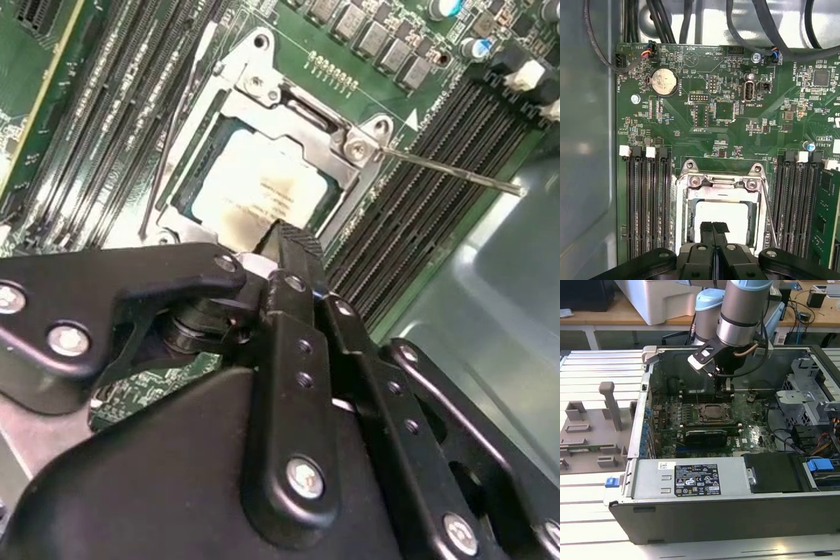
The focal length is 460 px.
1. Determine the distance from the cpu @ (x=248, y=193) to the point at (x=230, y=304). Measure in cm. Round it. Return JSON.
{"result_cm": 8}
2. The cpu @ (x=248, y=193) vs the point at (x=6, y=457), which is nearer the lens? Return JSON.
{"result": "point at (x=6, y=457)"}
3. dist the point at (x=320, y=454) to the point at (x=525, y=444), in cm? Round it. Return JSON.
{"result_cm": 11}
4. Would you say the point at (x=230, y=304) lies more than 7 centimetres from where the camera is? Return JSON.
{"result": true}
